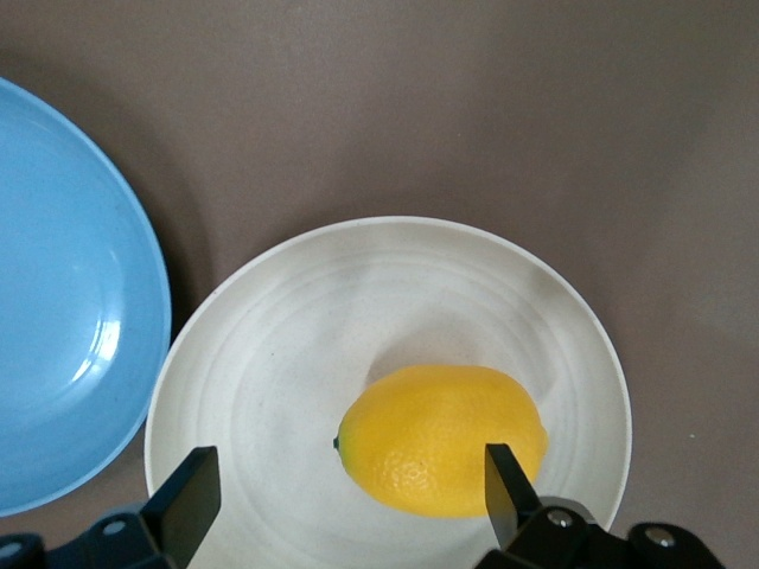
vertical error from the tool axis to the blue plate at (85,313), wrist view (m): 0.042 up
lateral correction for the blue plate at (85,313): left
lateral correction for the lemon at (412,439): right
the blue plate at (85,313) axial distance ahead of gripper (m): 0.051
